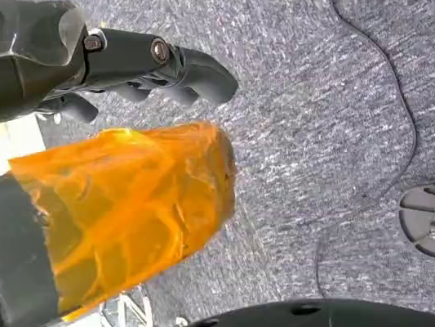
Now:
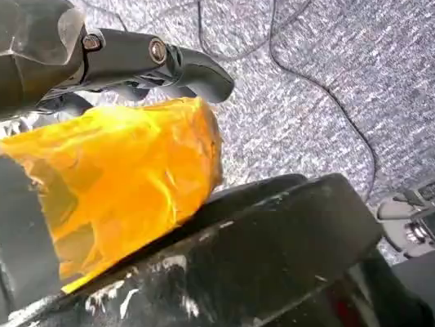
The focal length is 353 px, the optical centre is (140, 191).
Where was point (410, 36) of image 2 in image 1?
out of view
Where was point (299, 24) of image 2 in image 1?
out of view
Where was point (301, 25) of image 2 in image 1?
out of view
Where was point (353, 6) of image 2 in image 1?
out of view
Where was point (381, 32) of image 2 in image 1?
out of view
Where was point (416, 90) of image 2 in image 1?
out of view
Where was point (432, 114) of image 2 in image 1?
out of view
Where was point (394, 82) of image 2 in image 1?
out of view
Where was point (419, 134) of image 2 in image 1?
out of view
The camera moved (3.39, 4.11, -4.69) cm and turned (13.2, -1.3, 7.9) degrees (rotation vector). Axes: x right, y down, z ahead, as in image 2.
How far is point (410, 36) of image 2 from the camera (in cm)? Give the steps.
In image 1: out of view, so can't triangulate
Depth by eye ≈ 48.4 cm
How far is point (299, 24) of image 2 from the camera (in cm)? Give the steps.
In image 1: out of view, so can't triangulate
Depth by eye ≈ 58.1 cm
